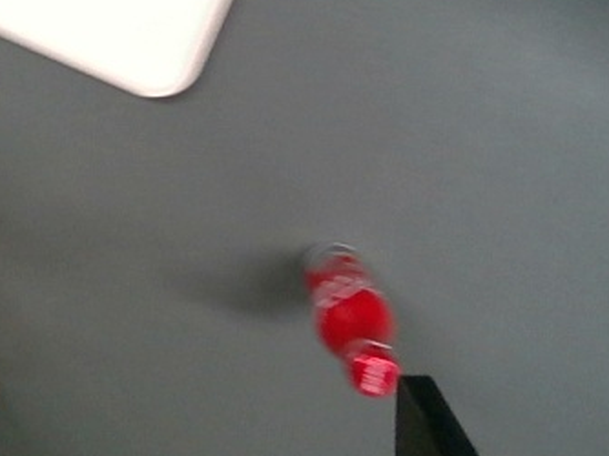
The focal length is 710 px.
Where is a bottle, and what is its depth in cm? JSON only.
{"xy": [352, 312], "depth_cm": 46.8}
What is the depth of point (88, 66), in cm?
57.2
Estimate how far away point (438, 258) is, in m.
0.595
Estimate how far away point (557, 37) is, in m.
0.566
